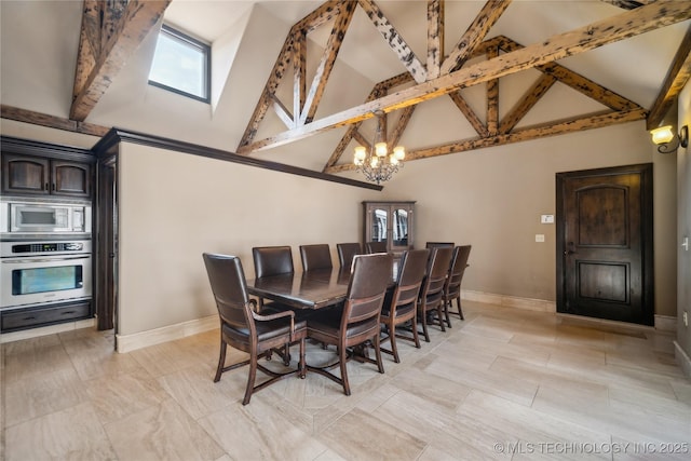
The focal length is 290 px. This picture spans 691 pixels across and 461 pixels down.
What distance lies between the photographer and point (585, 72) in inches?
150

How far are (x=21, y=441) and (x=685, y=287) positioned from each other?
5.18 m

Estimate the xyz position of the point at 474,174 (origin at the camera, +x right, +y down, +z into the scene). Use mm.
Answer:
(2323, -1011, 5172)

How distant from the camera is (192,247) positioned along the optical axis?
141 inches

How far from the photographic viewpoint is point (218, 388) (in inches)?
89.7

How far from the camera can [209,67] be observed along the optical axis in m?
4.35

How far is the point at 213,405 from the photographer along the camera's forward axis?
6.73 ft

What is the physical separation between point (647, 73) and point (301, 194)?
4.48 metres

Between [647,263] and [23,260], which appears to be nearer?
[23,260]

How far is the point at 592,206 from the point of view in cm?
416

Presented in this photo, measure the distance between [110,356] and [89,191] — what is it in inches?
83.0

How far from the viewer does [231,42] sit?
13.0 ft

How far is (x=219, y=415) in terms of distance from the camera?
6.37 ft

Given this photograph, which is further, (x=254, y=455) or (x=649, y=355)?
(x=649, y=355)

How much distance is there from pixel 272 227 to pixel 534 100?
14.9ft

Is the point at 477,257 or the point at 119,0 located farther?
the point at 477,257

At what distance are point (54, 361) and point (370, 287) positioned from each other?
3.09 m

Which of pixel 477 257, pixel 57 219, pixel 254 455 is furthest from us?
pixel 477 257

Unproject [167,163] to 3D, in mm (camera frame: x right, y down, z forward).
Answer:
(-2065, -778, 3340)

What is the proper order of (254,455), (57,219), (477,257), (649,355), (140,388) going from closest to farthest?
(254,455)
(140,388)
(649,355)
(57,219)
(477,257)

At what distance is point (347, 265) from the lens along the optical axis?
4.18m

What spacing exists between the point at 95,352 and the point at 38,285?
117 cm

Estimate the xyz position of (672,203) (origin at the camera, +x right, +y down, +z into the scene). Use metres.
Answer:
(4.08, -0.34, 3.59)
